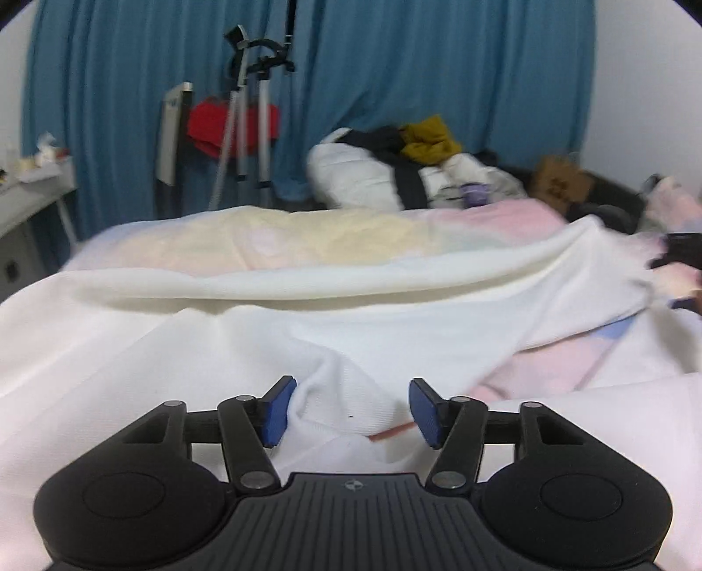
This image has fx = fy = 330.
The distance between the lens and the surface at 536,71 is 1232 mm.
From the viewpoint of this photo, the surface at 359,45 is 1137 mm away.
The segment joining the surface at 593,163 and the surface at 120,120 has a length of 2571 mm.
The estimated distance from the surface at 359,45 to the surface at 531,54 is 942 mm.
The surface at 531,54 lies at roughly 1176 mm from the camera.
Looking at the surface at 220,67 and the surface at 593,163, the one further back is the surface at 593,163.
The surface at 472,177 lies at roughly 1021 mm from the camera.
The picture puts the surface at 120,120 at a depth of 1091 mm.
